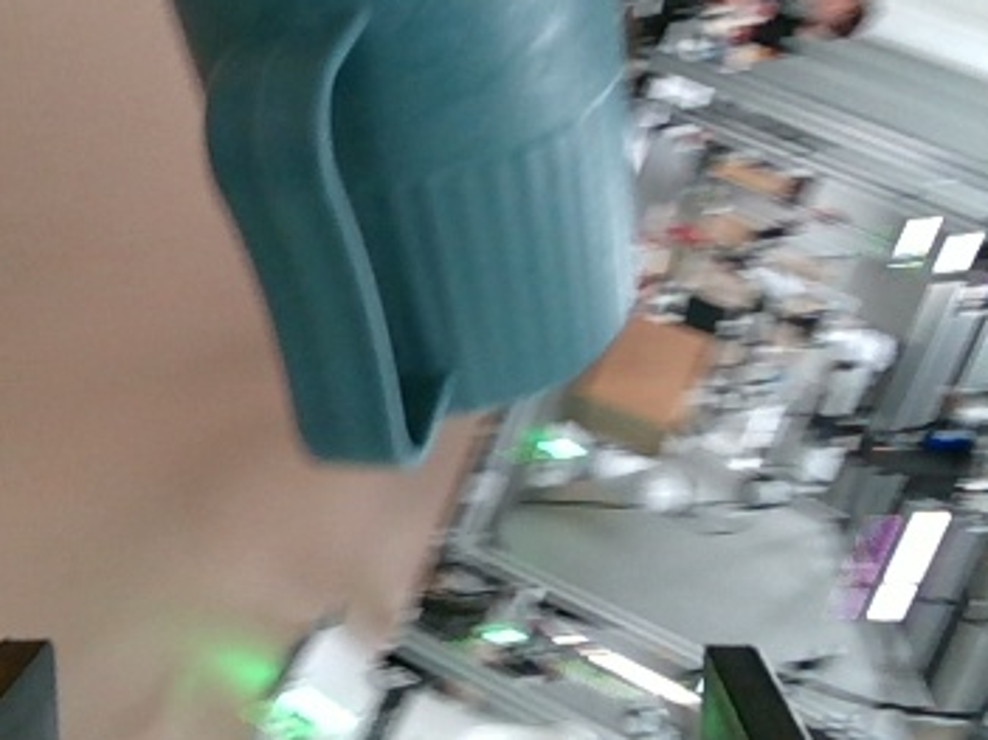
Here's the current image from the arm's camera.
Distance, please: fingertips to the cup located at (415, 156). [centimetres] Return JSON. -> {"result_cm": 7.8}
